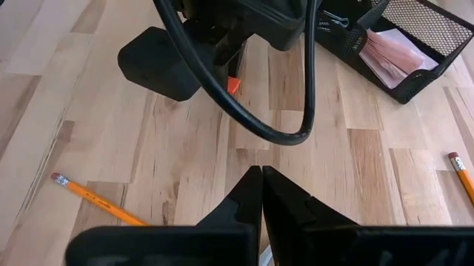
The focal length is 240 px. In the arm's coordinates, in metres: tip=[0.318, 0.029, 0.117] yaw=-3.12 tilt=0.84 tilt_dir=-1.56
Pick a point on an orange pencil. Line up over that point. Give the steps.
Orange pencil: at (107, 206)
Going straight down, the gripper lands at: (251, 216)
Gap right in the image ≈ -0.132 m
Gap up in the image ≈ 0.007 m
Image right, in the arm's axes = (cos(yaw), sin(yaw)) = (cos(-3.12), sin(-3.12)) = (-1.000, -0.022)
Image up, in the arm's axes = (-sin(yaw), cos(yaw)) = (0.022, -1.000)
Move = gap right × image right + gap up × image up = -0.132 × (-1.000, -0.022) + 0.007 × (0.022, -1.000) = (0.132, -0.004) m
Goal = tip + move = (0.318, 0.029) + (0.132, -0.004) = (0.450, 0.025) m
Length of the move = √(0.132² + (-0.004)²) = 0.132 m
Lined up already (within 0.02 m)? 0.132 ≥ 0.02, so no
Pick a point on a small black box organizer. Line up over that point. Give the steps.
Small black box organizer: at (440, 33)
Going straight down, the gripper lands at: (251, 216)
Gap right in the image ≈ 0.243 m
Gap up in the image ≈ 0.218 m
Image right, in the arm's axes = (cos(yaw), sin(yaw)) = (cos(-3.12), sin(-3.12)) = (-1.000, -0.022)
Image up, in the arm's axes = (-sin(yaw), cos(yaw)) = (0.022, -1.000)
Move = gap right × image right + gap up × image up = 0.243 × (-1.000, -0.022) + 0.218 × (0.022, -1.000) = (-0.238, -0.223) m
Goal = tip + move = (0.318, 0.029) + (-0.238, -0.223) = (0.080, -0.194) m
Length of the move = √((-0.238)² + (-0.223)²) = 0.326 m
Lined up already (within 0.02 m)? 0.326 ≥ 0.02, so no
